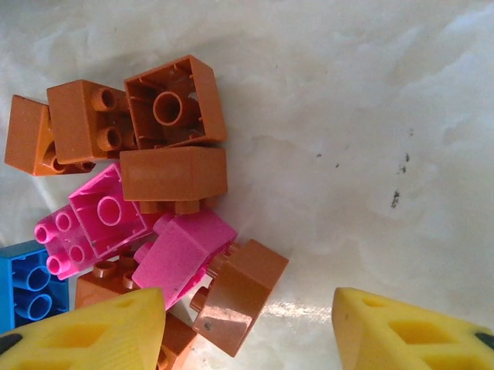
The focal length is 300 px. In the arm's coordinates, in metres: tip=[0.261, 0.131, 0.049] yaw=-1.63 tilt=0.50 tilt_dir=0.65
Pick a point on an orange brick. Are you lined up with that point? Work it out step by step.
Orange brick: pixel (235, 293)
Going straight down, the gripper lands at: (267, 280)
Error right in the picture ≈ -0.012 m
Error up in the picture ≈ -0.006 m
Picture right, in the arm's axes = (cos(yaw), sin(yaw)) = (cos(-1.63), sin(-1.63)) = (-0.059, -0.998)
Picture up, in the arm's axes = (-sin(yaw), cos(yaw)) = (0.998, -0.059)
Move = error right × picture right + error up × picture up = -0.012 × (-0.059, -0.998) + (-0.006) × (0.998, -0.059) = (-0.005, 0.012) m
Goal = tip + move = (0.261, 0.131) + (-0.005, 0.012) = (0.256, 0.143) m
Distance to move = √((-0.005)² + 0.012²) = 0.013 m
Lined up (within 0.02 m)? 0.013 < 0.02, so yes
